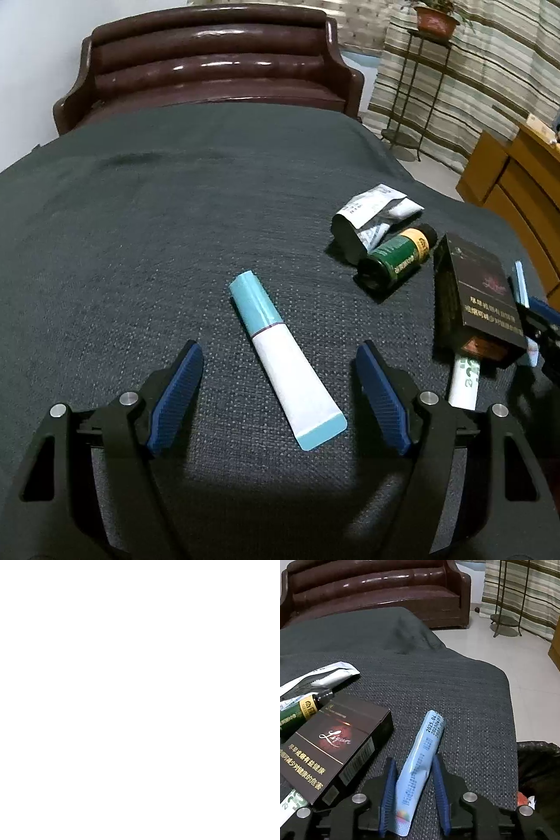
estimated depth of the black-lined trash bin at (559, 792)	21.9 cm
the brown sofa at (372, 580) vs the dark cigarette box at (332, 746) farther	The brown sofa
depth reading for the light blue wrapper at (420, 765)	10.7 cm
distance from the black-lined trash bin at (559, 792) to the white torn wrapper at (314, 683)	38.7 cm
